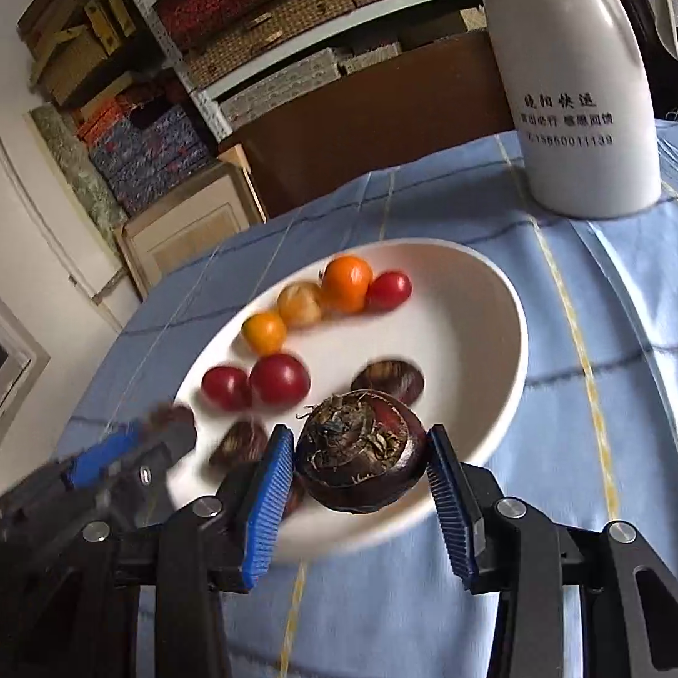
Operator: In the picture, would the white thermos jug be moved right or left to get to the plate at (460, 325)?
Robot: Left
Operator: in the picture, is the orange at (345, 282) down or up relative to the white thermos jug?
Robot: Down
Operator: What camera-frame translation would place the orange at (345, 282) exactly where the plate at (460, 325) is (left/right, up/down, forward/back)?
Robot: Right: 76 mm; down: 32 mm; back: 37 mm
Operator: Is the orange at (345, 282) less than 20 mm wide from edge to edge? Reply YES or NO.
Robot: NO
